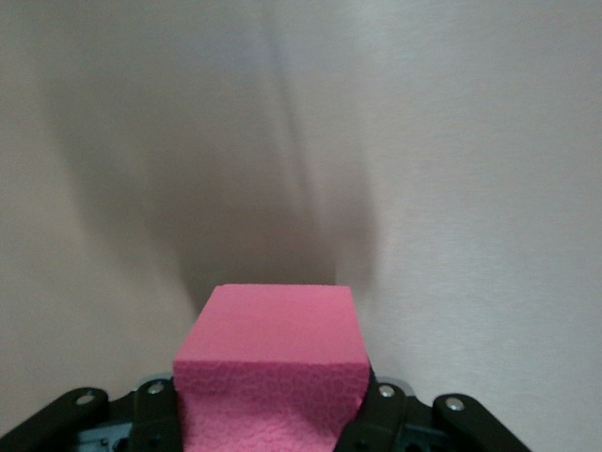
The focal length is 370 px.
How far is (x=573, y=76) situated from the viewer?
151 millimetres

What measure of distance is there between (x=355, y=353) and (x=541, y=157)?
0.396 ft

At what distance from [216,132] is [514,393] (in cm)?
19.4

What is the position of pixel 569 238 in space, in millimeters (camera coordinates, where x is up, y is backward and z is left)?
(-4, -163, -120)

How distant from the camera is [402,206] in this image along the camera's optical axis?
169 millimetres

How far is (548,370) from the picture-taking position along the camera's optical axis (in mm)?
176

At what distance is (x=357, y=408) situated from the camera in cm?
11.2

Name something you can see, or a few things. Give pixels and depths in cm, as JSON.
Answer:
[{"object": "red cube", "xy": [273, 363], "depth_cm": 11.0}]

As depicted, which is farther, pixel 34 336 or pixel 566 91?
pixel 34 336

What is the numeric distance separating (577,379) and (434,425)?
0.12 metres

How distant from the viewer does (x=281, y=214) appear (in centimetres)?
17.6

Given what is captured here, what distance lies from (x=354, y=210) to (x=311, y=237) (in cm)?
2.4

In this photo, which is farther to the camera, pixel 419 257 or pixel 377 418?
pixel 419 257

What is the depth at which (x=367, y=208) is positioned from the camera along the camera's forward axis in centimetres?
17.1

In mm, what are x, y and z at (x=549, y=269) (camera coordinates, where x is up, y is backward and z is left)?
(-18, -167, -113)

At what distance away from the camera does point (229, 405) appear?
113 millimetres

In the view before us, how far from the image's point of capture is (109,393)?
0.677 feet

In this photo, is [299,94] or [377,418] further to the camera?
[299,94]
